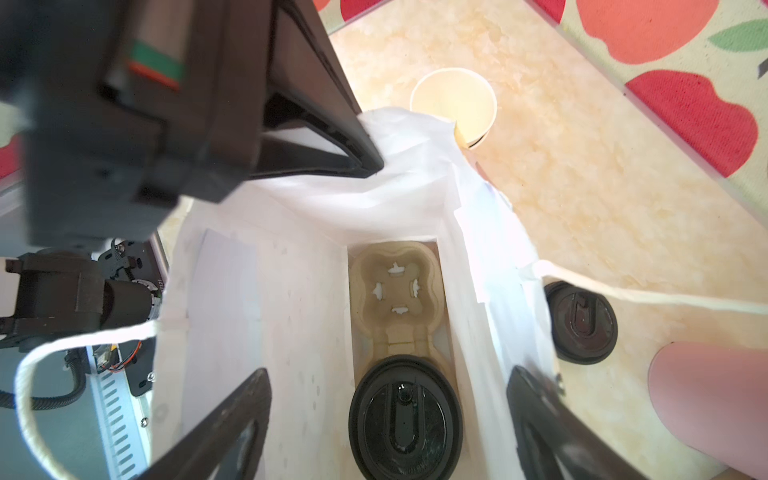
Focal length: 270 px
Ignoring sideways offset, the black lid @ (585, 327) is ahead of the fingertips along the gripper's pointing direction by 16.7 cm.
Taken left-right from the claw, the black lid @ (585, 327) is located 22.5 cm right.
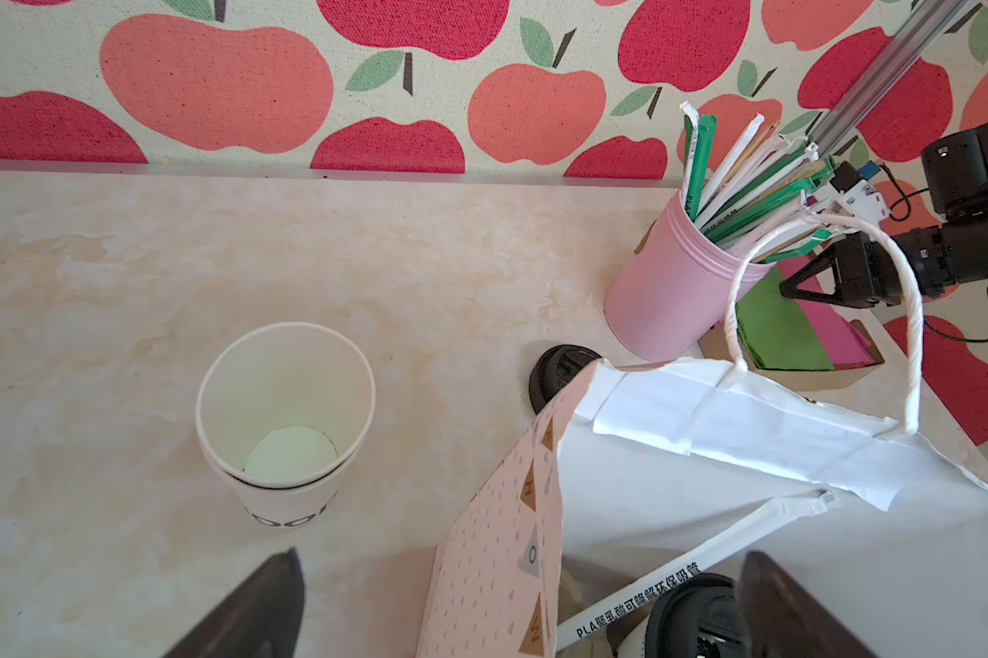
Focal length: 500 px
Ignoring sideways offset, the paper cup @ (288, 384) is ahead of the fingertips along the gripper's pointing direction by 20.2 cm.
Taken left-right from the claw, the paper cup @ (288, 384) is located 15.0 cm left.
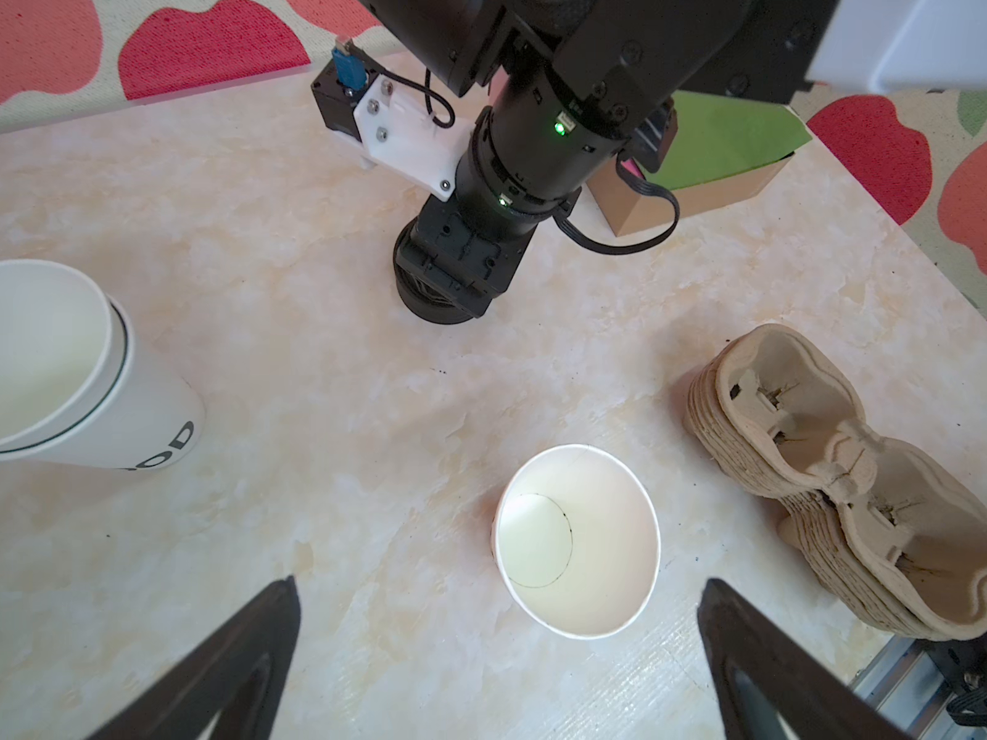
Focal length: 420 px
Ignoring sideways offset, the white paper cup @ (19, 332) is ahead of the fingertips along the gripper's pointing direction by 14.7 cm.
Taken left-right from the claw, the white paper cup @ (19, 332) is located 26.2 cm left.
